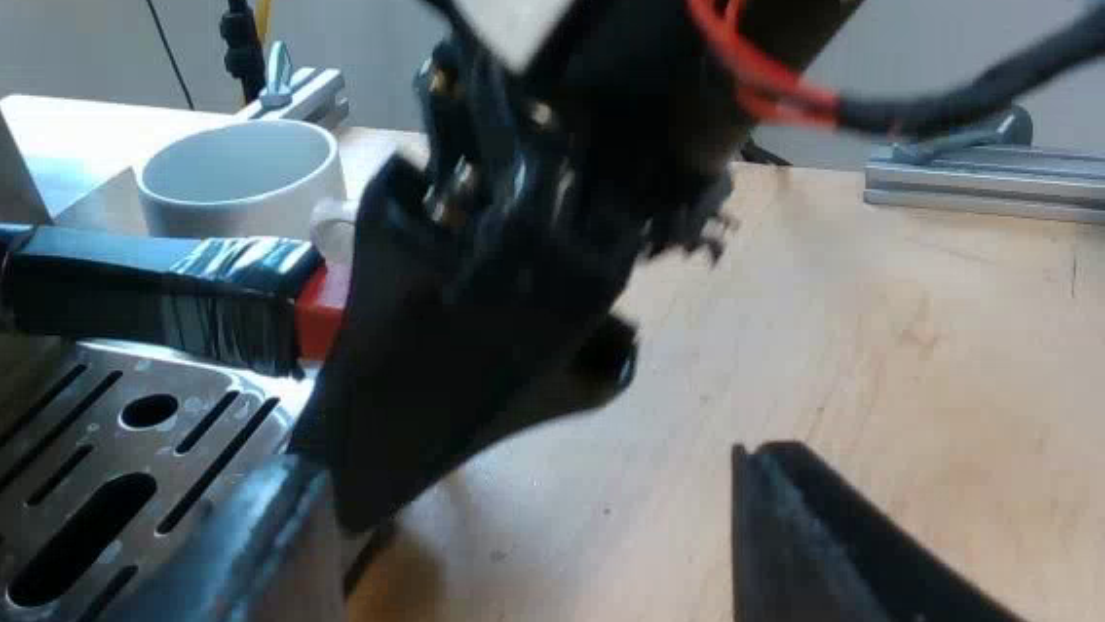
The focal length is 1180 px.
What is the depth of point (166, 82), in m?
1.482
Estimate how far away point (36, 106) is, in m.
0.816
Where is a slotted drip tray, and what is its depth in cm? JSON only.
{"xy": [73, 466], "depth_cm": 37.6}
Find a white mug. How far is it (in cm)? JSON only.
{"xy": [238, 180], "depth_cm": 51.3}
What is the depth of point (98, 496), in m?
0.362
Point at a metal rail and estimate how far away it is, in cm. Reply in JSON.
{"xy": [989, 174], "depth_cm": 56.4}
